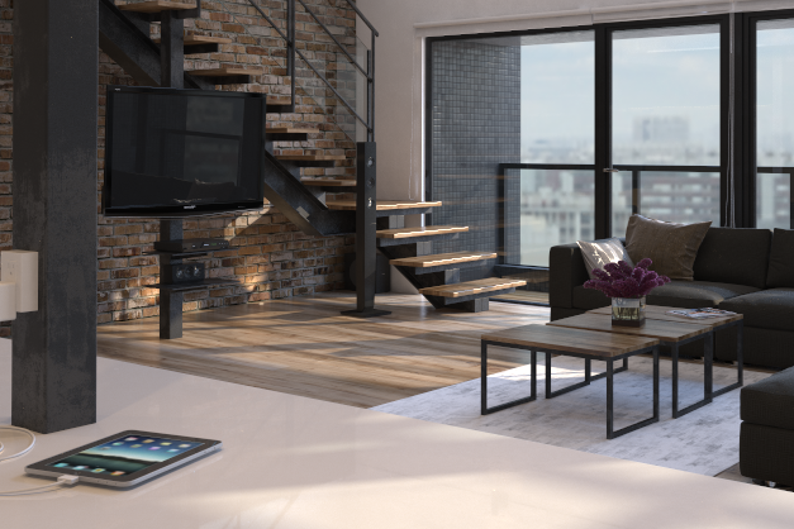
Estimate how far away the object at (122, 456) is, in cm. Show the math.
Edges: (25, 471), (220, 444)
Actual span ~ 29.2 cm
Span in pixels = sqrt((220 - 25)**2 + (471 - 444)**2) = 197 px
Focal length ~ 1120 px
Depth = focal length * actual span / span in pixels = 1120 * 29.2 / 197 = 166.0 cm
